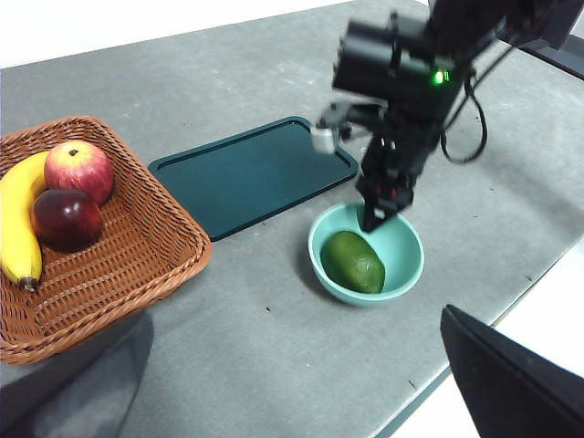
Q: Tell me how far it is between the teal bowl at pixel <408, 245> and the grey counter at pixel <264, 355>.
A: I get 19.4 cm.
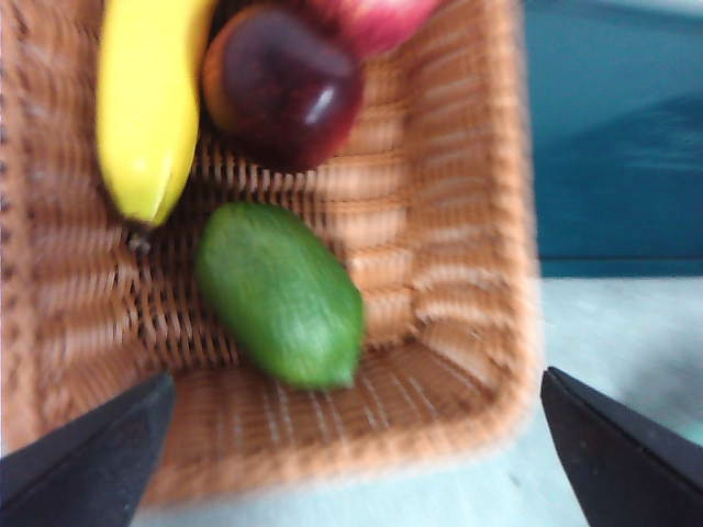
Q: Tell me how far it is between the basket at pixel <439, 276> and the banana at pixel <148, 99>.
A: I get 14.5 cm.
